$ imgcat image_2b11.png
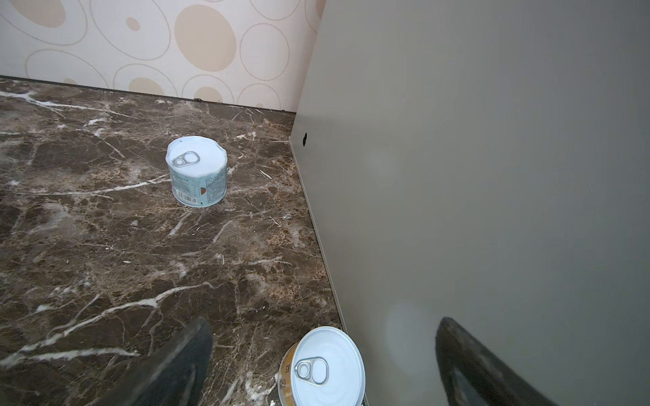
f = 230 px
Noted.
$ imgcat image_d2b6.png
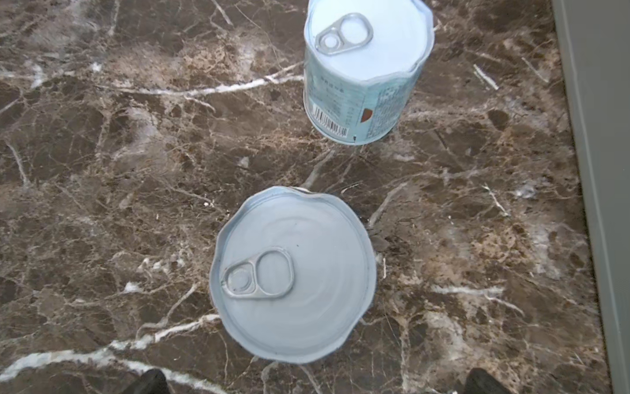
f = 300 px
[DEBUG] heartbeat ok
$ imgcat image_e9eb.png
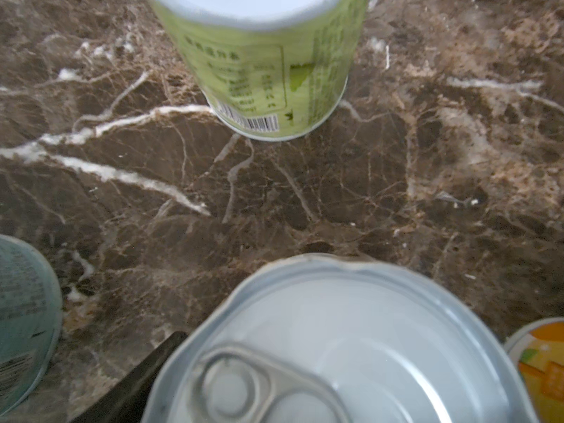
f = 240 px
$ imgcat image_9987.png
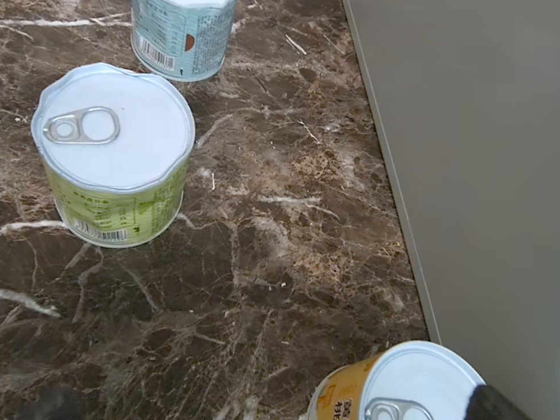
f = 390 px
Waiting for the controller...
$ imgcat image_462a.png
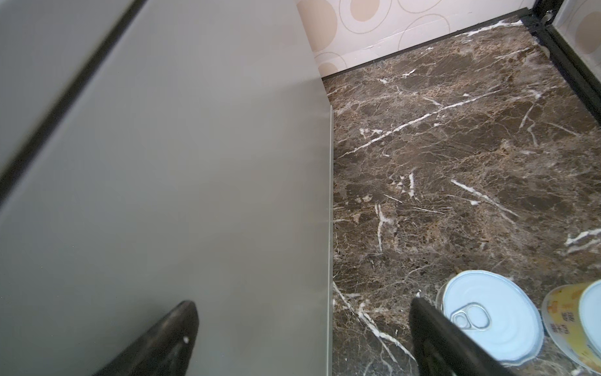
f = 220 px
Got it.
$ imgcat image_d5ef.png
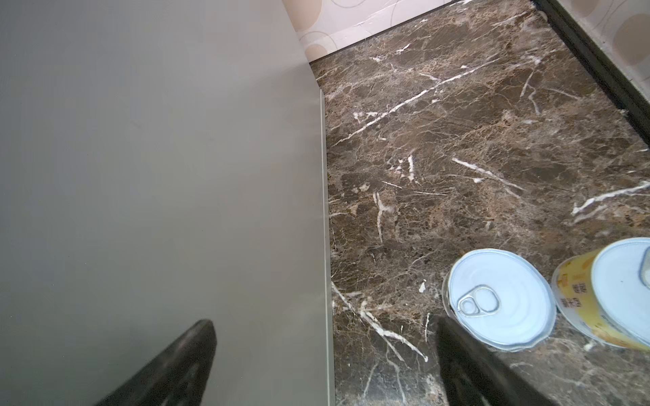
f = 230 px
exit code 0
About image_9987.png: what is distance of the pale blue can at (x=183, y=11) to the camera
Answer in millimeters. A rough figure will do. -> 245
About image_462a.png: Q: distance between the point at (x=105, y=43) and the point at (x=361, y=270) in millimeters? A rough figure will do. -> 334
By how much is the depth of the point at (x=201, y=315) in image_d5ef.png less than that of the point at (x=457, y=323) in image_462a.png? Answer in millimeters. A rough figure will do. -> 92
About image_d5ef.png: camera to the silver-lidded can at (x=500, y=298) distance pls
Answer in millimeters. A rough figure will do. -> 192
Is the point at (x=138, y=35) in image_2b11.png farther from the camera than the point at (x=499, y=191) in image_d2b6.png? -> yes
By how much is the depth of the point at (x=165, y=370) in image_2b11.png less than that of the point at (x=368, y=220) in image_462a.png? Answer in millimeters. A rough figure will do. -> 281
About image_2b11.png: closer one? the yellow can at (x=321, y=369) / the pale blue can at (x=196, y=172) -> yellow can
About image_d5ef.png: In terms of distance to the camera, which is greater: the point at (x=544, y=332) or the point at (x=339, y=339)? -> point at (x=339, y=339)
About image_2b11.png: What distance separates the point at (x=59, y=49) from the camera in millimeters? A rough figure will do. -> 376
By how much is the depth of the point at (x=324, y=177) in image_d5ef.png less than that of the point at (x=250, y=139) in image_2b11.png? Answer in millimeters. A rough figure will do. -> 96
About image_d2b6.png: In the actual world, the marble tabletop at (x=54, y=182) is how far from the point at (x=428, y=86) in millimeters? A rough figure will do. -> 281
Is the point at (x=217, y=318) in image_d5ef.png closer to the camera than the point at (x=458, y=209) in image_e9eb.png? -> no
